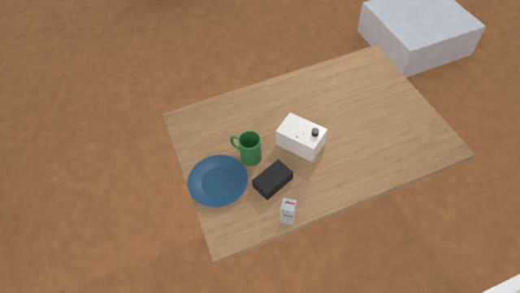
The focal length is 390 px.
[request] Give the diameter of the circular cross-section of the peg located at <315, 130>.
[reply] 2.3 cm
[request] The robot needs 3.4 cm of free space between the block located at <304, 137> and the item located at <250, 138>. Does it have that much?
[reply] yes
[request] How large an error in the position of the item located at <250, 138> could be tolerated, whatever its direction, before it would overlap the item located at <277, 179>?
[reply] 4.8 cm
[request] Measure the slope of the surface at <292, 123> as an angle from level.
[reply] 0°
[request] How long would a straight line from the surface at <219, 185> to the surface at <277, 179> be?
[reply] 17.7 cm
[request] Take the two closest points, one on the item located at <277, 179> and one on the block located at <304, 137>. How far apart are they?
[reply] 6.6 cm
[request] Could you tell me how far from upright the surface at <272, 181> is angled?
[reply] 89°
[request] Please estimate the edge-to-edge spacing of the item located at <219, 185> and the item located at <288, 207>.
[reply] 12.5 cm
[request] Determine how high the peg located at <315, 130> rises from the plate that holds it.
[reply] 1.9 cm
